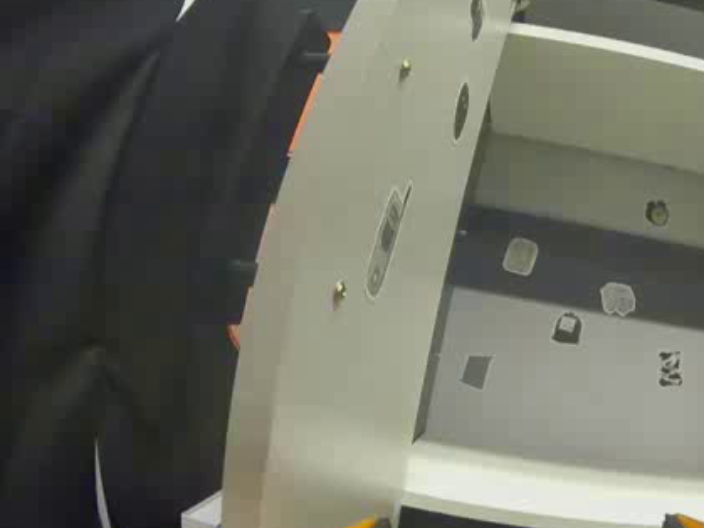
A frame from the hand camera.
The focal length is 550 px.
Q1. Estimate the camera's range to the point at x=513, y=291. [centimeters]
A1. Estimated at 63.5 cm.

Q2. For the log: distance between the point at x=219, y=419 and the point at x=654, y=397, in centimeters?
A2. approx 73.7 cm

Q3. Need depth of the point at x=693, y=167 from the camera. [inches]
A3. Estimated at 22.6 in.

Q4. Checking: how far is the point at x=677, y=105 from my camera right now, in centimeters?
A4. Maybe 44.7 cm.

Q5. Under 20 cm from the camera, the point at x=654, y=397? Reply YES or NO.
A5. NO

